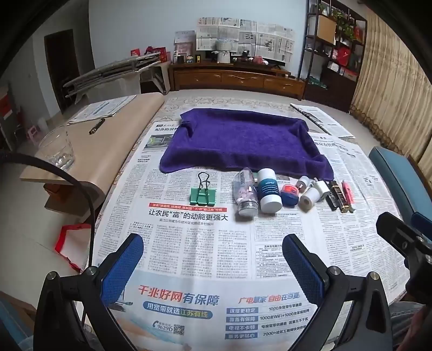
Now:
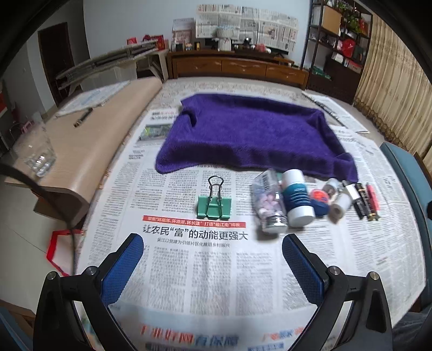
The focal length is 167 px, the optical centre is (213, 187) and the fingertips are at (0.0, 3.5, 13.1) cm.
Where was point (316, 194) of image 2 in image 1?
[287, 188]
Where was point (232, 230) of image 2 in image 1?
[216, 213]
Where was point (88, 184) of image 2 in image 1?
[105, 179]
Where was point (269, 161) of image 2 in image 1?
[249, 164]
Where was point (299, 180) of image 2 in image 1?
[270, 176]
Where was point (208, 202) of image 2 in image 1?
[198, 192]
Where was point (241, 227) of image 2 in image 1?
[223, 211]
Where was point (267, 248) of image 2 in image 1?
[243, 227]
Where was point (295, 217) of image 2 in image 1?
[264, 204]
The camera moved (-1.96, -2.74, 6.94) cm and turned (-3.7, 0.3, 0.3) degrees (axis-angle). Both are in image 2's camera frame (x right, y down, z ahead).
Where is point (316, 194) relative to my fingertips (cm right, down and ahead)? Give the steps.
Match in image 1: (287, 188)
Lens distortion: too large to triangulate
Depth by eye ~ 20.8 cm
Right of the camera ~ 14.9 cm
Down from the camera ~ 0.9 cm
Offset = (right, down, depth) - fingertips = (14.9, 0.9, 20.8) - (0.0, 3.5, 13.1) = (14.9, -2.6, 7.7) cm
Between the fingers? no
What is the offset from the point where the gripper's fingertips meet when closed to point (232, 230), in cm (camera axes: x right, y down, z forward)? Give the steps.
Match in image 1: (216, 213)
Lens distortion: small
Corrected for the turn = (216, 213) rotated by (3.7, -0.3, -0.3) degrees = (215, 202)
Parallax in y = 202 - 230 = -28 px
Pixels from centre = 202 - 187 = 15 px
Depth = (focal length * move down - pixels from centre * move ahead) / parallax = (167 * (-2.74) - 15 * 6.94) / (-28) = (-457.58 - 104.1) / (-28) = -561.68 / (-28) = 20.1 cm
Right of the camera ~ 2.3 cm
Down from the camera ~ 5.4 cm
Offset = (right, down, depth) - fingertips = (2.3, 5.4, 20.1) - (0.0, 3.5, 13.1) = (2.3, 1.9, 7.0) cm
Between the fingers? no
